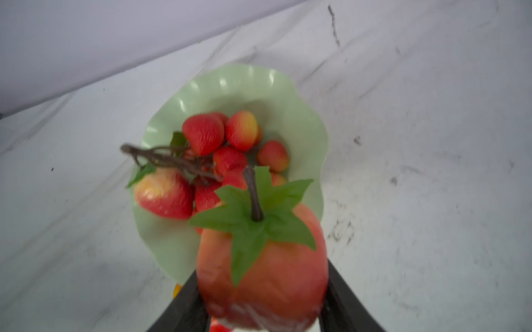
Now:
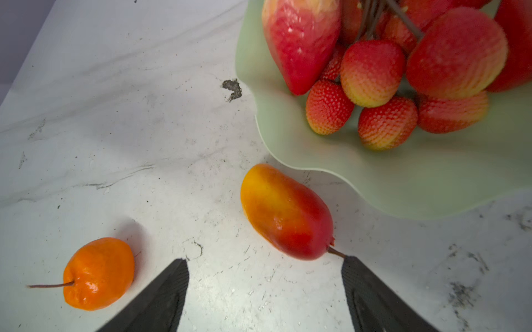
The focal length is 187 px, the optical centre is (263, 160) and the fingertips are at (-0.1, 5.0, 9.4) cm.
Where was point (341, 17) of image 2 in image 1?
[181, 183]
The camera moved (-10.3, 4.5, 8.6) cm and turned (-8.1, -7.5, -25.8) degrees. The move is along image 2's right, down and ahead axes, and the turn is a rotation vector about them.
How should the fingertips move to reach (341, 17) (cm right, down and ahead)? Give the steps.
Match in image 1: (181, 183)
Lens distortion: small
Corrected for the turn = (181, 183) rotated by (8.1, 7.5, 25.8) degrees = (212, 126)
Disparity in x = 212 - 341 = -129 px
Pixels from centre = 212 - 263 = -51 px
Depth = (focal length · move right - pixels from centre · move ahead) / disparity = (187 · (-10.3) - (-51) · 8.6) / (-129) = (-1926.1 - (-438.6)) / (-129) = -1487.5 / (-129) = 11.5 cm
Right of the camera ≈ 4.9 cm
Down from the camera ≈ -8.2 cm
Offset = (right, down, depth) - fingertips = (4.9, -8.2, 11.5) - (-0.1, 5.0, 9.4) = (5.0, -13.2, 2.1) cm
Between the fingers? no
